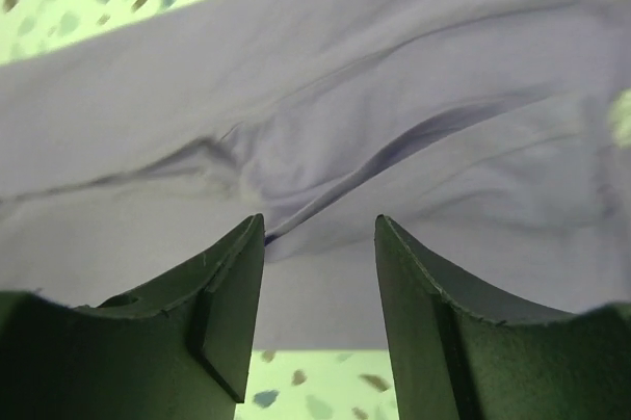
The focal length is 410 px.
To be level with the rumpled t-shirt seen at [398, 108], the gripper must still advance 9.9 centimeters.
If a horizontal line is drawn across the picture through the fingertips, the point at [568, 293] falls below it.
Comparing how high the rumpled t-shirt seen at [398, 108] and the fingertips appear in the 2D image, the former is higher.
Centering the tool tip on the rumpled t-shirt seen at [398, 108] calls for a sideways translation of 4.5 centimeters right.
